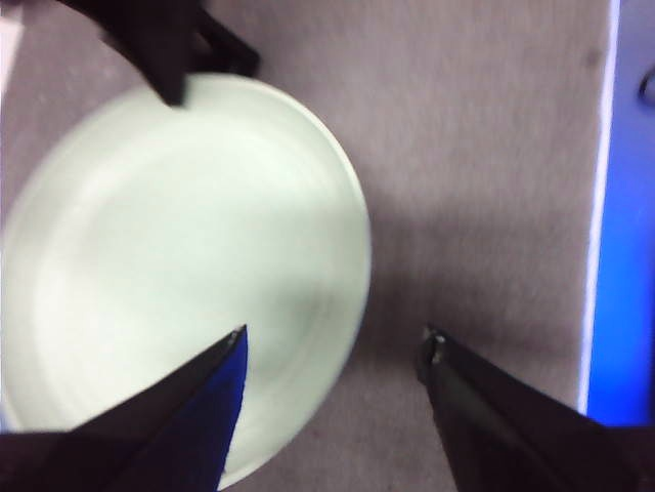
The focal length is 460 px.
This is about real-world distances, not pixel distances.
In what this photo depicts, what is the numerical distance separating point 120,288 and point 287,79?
0.198 m

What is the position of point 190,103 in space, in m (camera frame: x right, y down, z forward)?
(-0.083, -0.083, 0.269)

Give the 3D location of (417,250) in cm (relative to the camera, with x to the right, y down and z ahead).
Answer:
(4.9, 0.2, 27.7)

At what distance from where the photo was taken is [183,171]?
0.907ft

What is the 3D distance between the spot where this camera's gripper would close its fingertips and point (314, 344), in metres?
0.112

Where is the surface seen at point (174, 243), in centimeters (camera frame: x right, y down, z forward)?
(-9.3, -0.2, 26.9)

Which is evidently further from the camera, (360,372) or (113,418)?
(360,372)

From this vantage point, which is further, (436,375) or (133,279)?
(133,279)

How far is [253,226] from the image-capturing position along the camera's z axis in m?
0.257

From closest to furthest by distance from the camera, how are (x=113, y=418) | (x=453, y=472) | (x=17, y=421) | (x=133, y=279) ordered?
1. (x=113, y=418)
2. (x=453, y=472)
3. (x=17, y=421)
4. (x=133, y=279)

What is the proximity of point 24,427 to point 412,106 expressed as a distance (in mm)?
278

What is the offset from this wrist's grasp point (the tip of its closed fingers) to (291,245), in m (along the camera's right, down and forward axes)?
(-0.024, -0.028, 0.119)

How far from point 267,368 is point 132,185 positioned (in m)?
0.139

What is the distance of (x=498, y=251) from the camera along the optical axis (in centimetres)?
25.4

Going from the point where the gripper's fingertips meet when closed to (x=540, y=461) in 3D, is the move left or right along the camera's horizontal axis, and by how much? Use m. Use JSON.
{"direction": "right", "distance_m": 0.032}

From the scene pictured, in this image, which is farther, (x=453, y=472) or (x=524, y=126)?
(x=524, y=126)

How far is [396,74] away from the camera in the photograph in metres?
0.306

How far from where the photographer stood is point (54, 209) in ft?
0.926

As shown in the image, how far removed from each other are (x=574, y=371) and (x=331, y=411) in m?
0.139

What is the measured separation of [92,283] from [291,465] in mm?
168

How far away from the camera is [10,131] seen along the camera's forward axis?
2.122 ft

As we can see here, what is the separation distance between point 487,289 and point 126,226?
213 mm

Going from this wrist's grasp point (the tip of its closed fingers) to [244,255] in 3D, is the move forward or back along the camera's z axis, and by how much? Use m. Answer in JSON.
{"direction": "forward", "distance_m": 0.122}

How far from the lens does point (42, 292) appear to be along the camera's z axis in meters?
0.272

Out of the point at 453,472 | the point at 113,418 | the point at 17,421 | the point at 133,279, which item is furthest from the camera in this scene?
the point at 133,279

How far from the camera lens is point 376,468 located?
269 millimetres

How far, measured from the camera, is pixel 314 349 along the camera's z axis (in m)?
0.241
